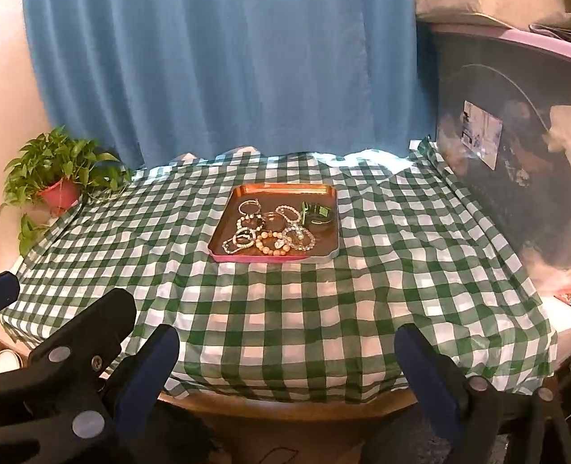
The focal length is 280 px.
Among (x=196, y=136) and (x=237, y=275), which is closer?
(x=237, y=275)

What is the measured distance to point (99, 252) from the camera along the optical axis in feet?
1.878

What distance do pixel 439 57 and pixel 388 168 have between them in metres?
0.374

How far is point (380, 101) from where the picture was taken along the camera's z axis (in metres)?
0.666

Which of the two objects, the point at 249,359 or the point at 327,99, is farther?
the point at 327,99

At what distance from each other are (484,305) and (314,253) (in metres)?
0.323

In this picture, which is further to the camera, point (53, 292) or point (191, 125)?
point (191, 125)

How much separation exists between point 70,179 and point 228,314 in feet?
2.327

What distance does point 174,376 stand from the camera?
374 mm

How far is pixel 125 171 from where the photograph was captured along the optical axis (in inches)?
32.50

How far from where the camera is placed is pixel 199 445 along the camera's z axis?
0.488 metres

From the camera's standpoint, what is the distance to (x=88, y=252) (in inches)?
22.74

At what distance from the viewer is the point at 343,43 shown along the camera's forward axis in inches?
22.27

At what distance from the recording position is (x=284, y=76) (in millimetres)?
643

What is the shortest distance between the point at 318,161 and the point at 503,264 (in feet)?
1.855

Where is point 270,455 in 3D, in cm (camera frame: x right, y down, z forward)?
(-4.4, 63.5, 59.5)

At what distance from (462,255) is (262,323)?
0.391 m

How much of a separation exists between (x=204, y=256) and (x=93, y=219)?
0.467m

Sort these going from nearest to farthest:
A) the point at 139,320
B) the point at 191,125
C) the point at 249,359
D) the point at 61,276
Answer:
1. the point at 249,359
2. the point at 139,320
3. the point at 61,276
4. the point at 191,125

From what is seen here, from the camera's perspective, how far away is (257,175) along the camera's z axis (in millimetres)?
757

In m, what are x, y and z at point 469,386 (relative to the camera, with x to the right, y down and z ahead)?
(0.059, 0.048, 0.063)

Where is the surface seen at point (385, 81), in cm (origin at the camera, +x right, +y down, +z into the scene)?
(26.7, -40.9, 62.7)

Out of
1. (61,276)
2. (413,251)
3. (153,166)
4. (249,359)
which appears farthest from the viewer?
(153,166)
